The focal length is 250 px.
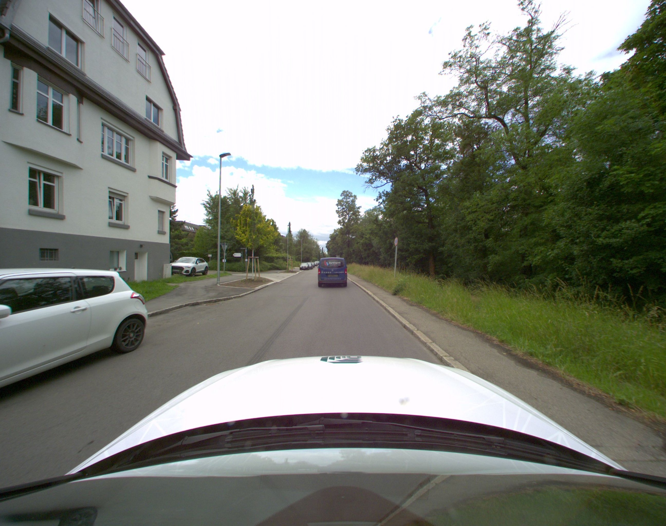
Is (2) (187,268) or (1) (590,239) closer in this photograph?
(1) (590,239)

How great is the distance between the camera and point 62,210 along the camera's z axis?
1076cm

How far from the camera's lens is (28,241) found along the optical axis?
9503 mm

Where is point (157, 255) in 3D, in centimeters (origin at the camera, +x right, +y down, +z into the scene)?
(-1166, -40, 1617)

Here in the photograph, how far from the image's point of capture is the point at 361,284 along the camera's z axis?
1764cm

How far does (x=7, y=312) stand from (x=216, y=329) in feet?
11.7

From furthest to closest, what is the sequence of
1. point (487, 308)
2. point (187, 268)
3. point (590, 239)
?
point (187, 268) > point (590, 239) > point (487, 308)

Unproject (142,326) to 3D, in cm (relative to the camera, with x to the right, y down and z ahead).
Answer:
(-373, 122, 476)

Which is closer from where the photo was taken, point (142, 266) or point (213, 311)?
point (213, 311)

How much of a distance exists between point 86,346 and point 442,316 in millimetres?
7521

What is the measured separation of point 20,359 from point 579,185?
44.0ft

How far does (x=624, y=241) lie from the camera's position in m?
7.27

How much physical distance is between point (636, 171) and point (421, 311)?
733cm

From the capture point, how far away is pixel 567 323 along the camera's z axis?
15.3ft

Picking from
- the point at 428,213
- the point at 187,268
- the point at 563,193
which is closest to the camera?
the point at 563,193

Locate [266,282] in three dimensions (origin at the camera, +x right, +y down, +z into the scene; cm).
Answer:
(-576, 168, 2004)

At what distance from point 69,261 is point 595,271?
69.7 feet

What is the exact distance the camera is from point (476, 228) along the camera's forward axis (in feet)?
48.7

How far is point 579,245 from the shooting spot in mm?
9297

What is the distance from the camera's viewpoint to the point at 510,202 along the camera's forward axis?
14.6 metres

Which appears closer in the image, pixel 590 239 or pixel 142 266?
pixel 590 239

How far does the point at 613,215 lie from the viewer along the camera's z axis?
25.4 ft

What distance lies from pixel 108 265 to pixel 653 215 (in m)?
21.4
